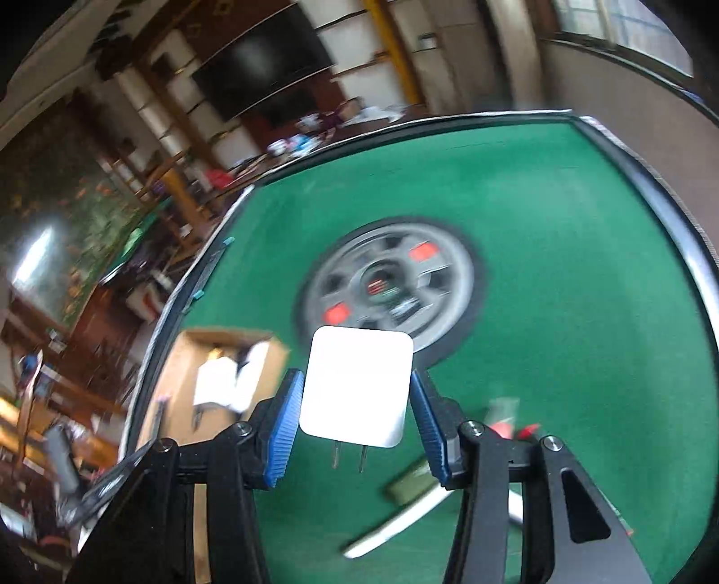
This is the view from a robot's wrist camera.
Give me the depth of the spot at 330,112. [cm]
201.3cm
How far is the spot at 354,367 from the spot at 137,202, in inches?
147.0in
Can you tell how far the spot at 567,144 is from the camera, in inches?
13.1in
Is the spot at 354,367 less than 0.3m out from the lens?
yes
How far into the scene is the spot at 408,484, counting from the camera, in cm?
18.2cm
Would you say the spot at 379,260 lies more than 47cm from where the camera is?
no
